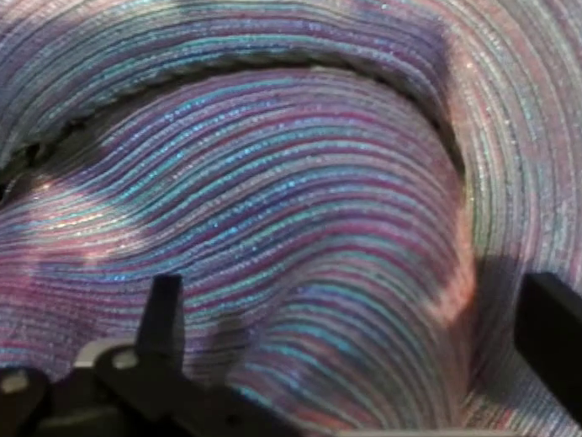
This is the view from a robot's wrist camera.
Depth-wise, the spot at pixel 456,151 exceeds the spot at pixel 179,297 by 3.7 cm.
The spot at pixel 129,3 appears at a camera distance of 16.9 cm.
Measured from the camera, the spot at pixel 364,135 is 16.4 cm away.
The camera depth at the spot at pixel 519,23 is 16.8 cm.
The spot at pixel 364,135 lies at a distance from the spot at pixel 161,126 of about 5.6 cm.
